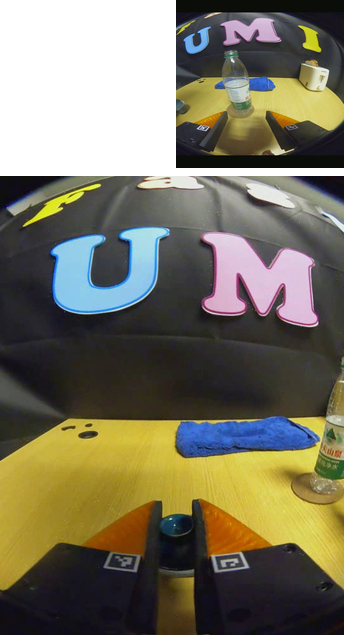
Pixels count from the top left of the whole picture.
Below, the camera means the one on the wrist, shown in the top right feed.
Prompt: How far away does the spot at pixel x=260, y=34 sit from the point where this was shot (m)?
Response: 0.346 meters

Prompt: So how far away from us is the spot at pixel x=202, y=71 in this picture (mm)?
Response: 513 millimeters

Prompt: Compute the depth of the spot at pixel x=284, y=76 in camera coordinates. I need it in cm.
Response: 55.1 centimeters

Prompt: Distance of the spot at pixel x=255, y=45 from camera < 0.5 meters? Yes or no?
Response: yes

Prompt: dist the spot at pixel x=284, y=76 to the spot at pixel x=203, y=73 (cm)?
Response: 69.1 centimeters

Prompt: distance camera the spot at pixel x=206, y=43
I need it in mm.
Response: 347 millimeters

